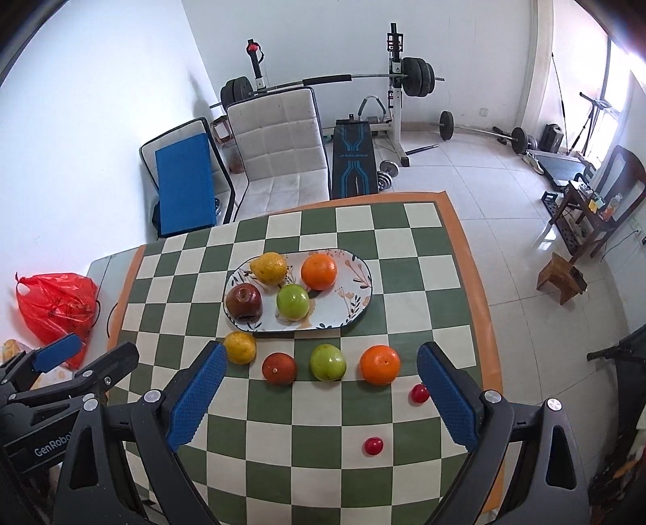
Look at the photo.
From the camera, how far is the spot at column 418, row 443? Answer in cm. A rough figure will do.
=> 30cm
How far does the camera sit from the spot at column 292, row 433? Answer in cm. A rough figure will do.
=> 34cm
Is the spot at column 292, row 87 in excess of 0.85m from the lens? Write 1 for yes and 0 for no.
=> 1
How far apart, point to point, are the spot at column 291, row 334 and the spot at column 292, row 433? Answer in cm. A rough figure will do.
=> 17cm
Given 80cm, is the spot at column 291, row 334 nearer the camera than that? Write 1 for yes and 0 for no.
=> 1
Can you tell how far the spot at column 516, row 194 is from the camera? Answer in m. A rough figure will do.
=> 1.46m
